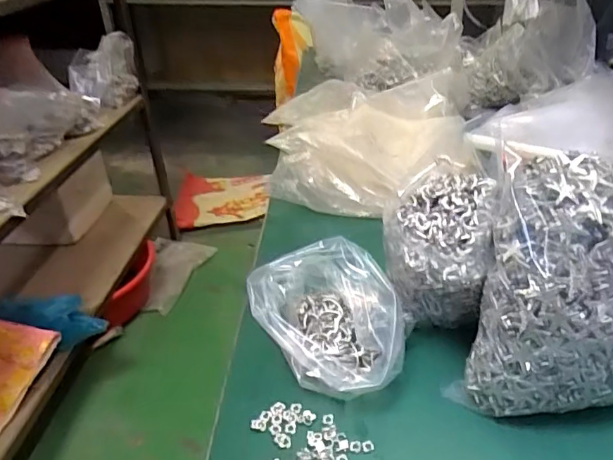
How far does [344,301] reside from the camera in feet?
1.762

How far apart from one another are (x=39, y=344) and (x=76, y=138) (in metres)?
0.495

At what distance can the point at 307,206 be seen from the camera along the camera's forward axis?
0.752 m

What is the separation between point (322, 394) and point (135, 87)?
4.237 feet

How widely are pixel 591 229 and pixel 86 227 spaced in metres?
1.503

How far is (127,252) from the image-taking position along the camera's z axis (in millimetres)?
1631

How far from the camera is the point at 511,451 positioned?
16.72 inches

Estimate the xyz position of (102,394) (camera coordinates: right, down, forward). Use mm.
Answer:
(-538, 439, 1426)

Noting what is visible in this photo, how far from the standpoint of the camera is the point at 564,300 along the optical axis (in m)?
0.373

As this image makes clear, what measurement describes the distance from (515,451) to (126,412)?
1.184m

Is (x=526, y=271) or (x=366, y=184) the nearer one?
(x=526, y=271)

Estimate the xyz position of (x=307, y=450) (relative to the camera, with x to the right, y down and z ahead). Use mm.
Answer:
(3, 188, 438)

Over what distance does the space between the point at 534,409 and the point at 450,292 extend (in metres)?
0.122

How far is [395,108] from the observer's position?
92.9 centimetres

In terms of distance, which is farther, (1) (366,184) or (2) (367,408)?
(1) (366,184)

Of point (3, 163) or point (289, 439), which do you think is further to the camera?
point (3, 163)

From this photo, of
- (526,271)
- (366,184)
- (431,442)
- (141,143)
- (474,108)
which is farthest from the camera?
(141,143)

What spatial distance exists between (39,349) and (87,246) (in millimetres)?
528

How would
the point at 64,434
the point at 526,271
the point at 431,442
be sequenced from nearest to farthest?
the point at 526,271 < the point at 431,442 < the point at 64,434

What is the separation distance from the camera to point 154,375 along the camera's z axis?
1.470 metres

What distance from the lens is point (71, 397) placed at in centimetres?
141.9

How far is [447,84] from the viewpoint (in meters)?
0.923

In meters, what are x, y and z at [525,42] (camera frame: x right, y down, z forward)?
(0.433, -0.370, 0.943)
